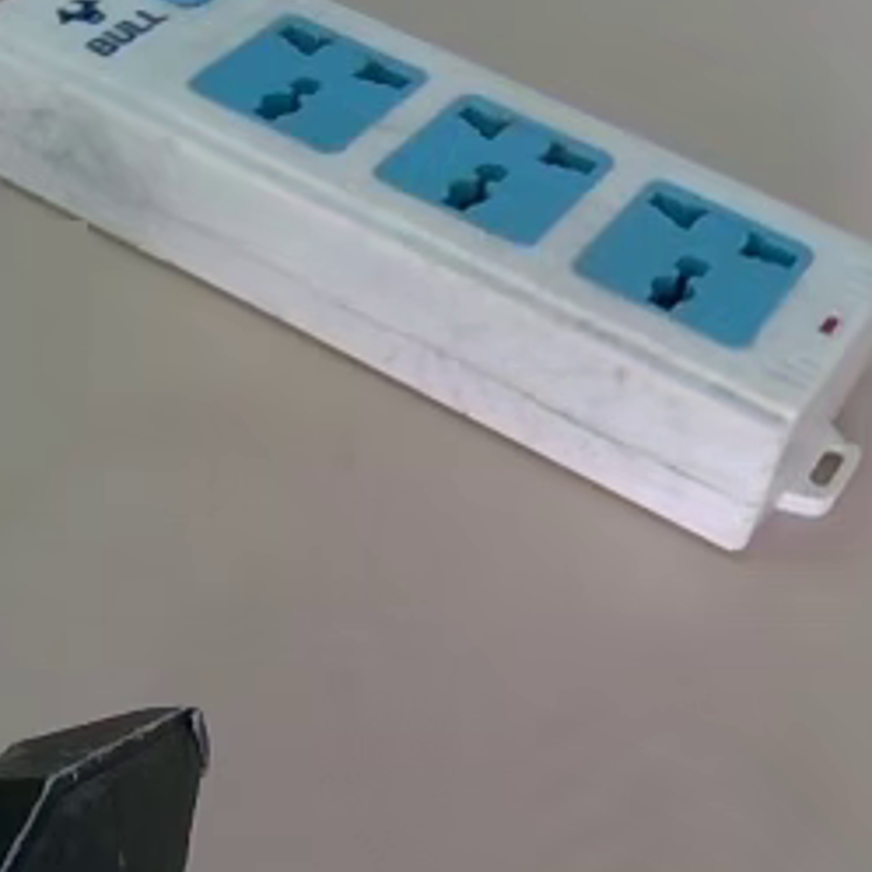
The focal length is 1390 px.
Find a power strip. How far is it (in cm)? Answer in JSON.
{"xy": [642, 316], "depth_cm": 23.5}
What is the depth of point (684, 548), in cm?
26.6
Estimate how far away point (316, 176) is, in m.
0.247
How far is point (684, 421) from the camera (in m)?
0.236
